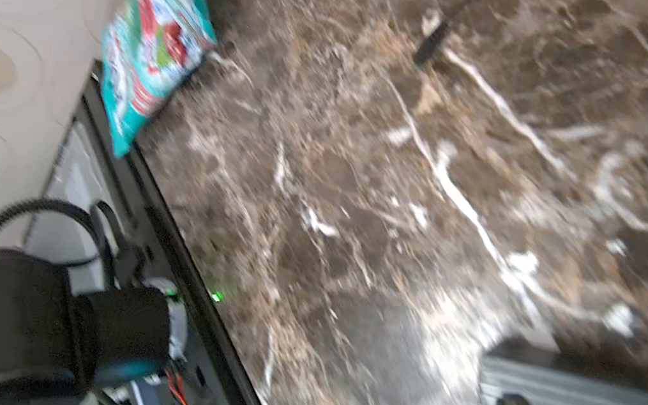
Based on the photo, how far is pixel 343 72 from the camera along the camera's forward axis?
254mm

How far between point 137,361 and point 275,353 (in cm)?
9.6

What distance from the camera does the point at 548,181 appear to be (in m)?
0.17

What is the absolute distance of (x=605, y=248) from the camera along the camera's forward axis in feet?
0.52

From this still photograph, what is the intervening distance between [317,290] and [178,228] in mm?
157

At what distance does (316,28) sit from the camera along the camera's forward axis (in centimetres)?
27.2

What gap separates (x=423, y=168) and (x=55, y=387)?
0.747 feet

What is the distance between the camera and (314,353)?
0.842 ft

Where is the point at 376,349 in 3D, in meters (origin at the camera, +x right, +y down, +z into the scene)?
(0.029, 0.071, 0.228)

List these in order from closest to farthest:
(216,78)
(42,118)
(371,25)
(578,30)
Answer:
1. (578,30)
2. (371,25)
3. (216,78)
4. (42,118)

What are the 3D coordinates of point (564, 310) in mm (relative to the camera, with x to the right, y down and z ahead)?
(98, 41, 168)

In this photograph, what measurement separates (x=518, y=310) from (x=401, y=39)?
0.463 ft

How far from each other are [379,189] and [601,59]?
11.7cm

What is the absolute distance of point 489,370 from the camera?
16.1 cm

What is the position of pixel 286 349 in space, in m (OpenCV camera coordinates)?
(-0.021, 0.083, 0.272)

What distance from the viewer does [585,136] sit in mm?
165

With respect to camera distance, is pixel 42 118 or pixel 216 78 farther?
pixel 42 118

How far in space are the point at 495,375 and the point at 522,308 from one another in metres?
0.03

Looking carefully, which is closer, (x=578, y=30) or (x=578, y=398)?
(x=578, y=398)

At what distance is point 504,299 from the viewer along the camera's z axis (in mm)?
185

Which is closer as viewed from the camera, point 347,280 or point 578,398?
point 578,398

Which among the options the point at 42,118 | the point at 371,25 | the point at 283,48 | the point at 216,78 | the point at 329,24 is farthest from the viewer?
the point at 42,118

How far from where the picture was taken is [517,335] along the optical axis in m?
0.18
